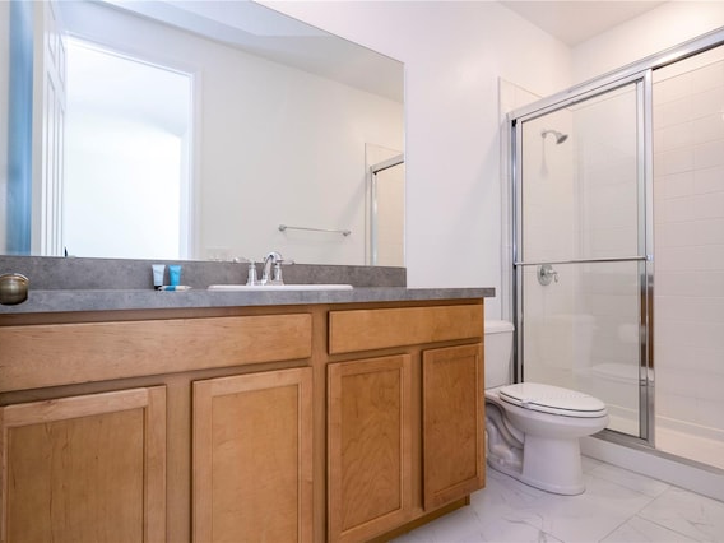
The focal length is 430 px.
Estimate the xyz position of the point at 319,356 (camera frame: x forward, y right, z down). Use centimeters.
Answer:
(122, -12, 24)

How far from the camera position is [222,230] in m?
1.63

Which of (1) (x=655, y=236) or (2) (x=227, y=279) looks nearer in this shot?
(2) (x=227, y=279)

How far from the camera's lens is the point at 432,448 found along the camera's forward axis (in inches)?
56.6

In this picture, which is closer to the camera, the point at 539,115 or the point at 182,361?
the point at 182,361

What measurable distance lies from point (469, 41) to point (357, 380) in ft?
6.83

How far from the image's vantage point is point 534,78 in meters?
2.81

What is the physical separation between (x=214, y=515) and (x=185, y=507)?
2.9 inches

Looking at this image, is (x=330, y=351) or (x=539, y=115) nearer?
(x=330, y=351)

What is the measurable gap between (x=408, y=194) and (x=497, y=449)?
132 cm

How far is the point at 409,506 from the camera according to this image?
1.39 metres

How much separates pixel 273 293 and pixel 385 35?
1.57 metres

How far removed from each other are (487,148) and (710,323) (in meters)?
1.62

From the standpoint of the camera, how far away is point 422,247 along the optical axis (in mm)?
2183

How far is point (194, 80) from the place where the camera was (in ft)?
5.26

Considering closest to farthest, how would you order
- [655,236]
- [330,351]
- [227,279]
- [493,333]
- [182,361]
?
[182,361] < [330,351] < [227,279] < [493,333] < [655,236]

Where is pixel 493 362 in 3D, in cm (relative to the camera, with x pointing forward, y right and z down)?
(216, 67, 46)

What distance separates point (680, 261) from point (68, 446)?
3.04 metres

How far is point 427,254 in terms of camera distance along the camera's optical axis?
2.20 m

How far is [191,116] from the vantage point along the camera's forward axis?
159 centimetres

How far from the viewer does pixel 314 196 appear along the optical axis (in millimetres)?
1889

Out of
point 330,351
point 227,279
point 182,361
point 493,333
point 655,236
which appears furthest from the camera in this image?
point 655,236

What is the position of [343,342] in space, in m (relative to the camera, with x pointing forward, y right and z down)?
(1.25, -0.05, 0.21)
